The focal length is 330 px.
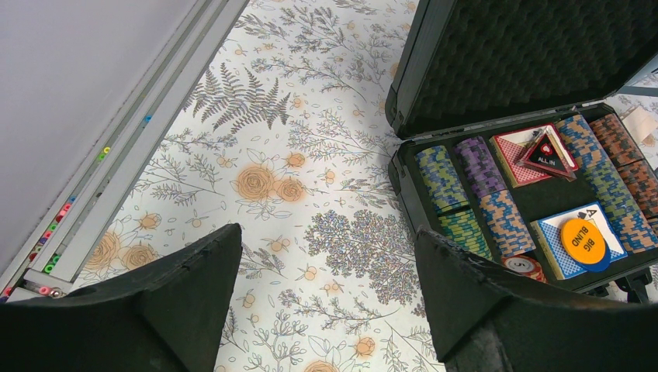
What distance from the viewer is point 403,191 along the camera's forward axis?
378 mm

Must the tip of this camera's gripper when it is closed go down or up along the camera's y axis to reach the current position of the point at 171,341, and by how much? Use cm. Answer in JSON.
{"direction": "down", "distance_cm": 1.9}

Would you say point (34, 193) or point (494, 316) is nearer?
point (494, 316)

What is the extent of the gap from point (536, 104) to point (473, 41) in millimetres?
184

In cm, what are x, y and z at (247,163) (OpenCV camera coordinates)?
(-9.8, -3.0, 39.2)

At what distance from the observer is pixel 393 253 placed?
1.256ft

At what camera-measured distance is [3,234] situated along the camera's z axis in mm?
334

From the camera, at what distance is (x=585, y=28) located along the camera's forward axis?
0.345 m

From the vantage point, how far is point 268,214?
1.230ft

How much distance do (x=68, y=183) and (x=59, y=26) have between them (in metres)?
0.176

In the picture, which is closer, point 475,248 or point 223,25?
point 475,248

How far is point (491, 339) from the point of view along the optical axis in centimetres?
7.6

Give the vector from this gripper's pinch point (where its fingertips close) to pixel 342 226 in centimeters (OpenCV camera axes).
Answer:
(1.6, 2.4, 23.5)

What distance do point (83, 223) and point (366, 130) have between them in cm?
34.2

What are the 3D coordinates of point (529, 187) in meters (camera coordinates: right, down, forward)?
(0.230, -0.002, 0.382)

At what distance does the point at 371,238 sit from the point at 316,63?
250 millimetres

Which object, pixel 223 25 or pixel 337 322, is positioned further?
pixel 223 25

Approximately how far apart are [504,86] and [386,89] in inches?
5.89

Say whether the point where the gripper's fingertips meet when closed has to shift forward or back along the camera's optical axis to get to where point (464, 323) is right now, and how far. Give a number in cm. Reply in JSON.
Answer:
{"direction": "back", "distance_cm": 5.9}

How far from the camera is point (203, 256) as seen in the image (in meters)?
0.103

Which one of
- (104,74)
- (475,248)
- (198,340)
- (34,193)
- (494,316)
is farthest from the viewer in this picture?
(104,74)

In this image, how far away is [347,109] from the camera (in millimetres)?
441

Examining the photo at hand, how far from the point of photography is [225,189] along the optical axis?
1.236ft

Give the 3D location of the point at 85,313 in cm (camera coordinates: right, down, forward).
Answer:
(-4.0, 2.0, 5.4)

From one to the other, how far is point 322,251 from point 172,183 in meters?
0.183

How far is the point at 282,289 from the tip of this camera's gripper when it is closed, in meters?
0.223

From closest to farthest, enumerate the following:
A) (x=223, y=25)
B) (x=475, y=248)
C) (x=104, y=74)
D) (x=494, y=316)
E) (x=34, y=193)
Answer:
(x=494, y=316) < (x=475, y=248) < (x=34, y=193) < (x=104, y=74) < (x=223, y=25)
